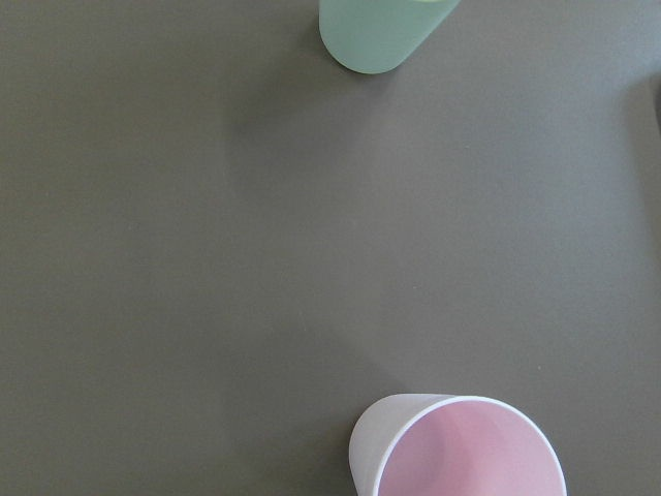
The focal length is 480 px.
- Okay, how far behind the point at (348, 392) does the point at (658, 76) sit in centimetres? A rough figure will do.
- 7 cm farther.
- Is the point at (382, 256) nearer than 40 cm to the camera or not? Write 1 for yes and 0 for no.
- 1
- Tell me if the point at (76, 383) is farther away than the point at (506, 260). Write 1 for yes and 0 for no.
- 0
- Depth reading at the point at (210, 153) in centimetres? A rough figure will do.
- About 26 cm.
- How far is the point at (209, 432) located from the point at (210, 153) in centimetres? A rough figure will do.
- That's roughly 14 cm.
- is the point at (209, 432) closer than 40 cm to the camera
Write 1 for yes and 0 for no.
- 1
